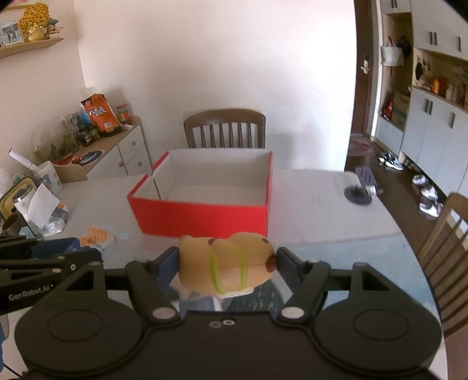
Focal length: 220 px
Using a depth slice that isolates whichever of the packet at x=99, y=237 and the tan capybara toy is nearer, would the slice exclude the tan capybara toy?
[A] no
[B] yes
[A] no
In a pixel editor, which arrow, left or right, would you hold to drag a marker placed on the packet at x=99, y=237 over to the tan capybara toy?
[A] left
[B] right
[B] right
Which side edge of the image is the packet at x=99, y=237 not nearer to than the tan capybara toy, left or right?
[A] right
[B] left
[A] right
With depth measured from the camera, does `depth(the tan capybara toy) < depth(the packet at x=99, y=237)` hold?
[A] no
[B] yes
[B] yes
